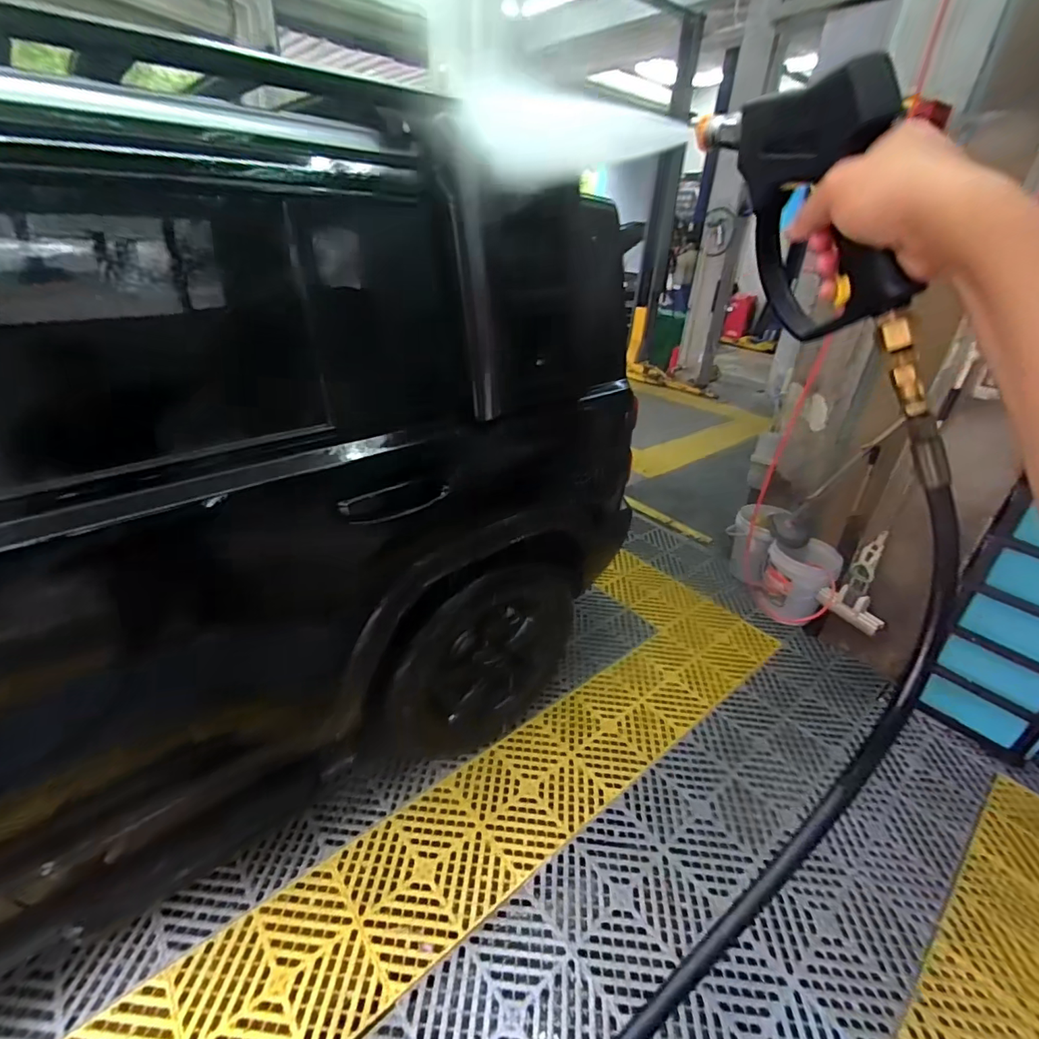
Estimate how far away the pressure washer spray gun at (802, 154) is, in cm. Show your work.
Edge pixels: (785, 91), (878, 318)
Real size ≈ 19.2 cm
Apparent size = √((878 − 785)² + (318 − 91)²) = 245 px
Focal length ≈ 500 px
Distance = focal length × real size / apparent size = 500 × 19.2 / 245 = 39.2 cm
